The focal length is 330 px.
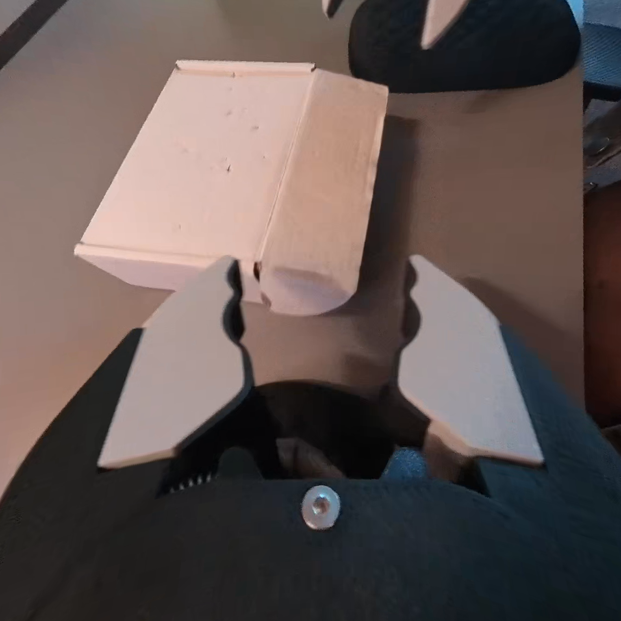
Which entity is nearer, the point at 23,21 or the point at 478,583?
the point at 478,583

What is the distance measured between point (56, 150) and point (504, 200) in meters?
0.37

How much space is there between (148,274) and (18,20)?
0.45 m

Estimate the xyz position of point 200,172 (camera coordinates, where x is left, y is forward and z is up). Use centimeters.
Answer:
(6.4, 18.8, 8.2)

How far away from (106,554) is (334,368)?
0.15 meters

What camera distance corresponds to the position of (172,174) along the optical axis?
0.19 metres

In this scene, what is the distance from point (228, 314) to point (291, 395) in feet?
0.30

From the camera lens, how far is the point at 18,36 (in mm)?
365

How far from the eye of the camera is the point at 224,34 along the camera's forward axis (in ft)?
1.03

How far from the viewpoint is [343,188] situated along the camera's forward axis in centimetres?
17.9

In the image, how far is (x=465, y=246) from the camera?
0.672ft

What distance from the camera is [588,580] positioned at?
0.152 ft

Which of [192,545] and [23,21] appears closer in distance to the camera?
[192,545]

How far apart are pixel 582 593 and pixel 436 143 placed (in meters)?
0.26

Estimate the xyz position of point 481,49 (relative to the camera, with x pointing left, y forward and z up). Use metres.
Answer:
(-0.135, 0.233, 0.206)

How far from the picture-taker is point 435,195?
0.22 meters

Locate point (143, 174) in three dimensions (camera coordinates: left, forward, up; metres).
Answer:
(0.099, 0.193, 0.083)

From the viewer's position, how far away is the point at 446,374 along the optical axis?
0.08 meters

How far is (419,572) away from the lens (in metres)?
0.05

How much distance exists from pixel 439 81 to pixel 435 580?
31.0 cm
